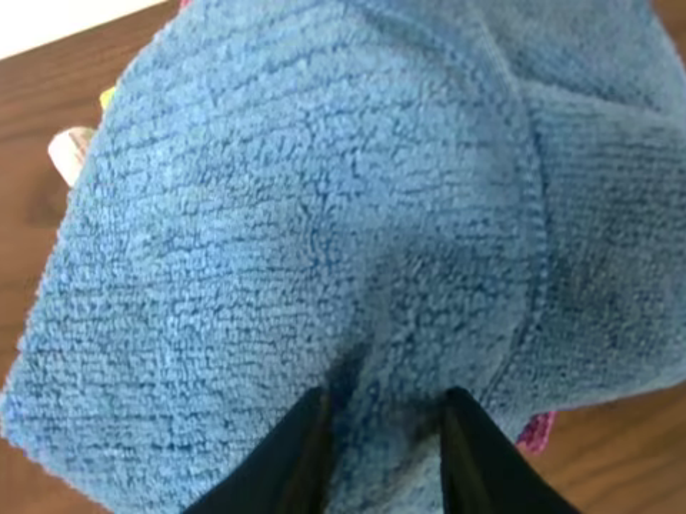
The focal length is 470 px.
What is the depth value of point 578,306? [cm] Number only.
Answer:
8.6
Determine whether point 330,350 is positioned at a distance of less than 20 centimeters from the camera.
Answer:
Yep.
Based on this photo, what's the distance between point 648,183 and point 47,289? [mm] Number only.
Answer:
141
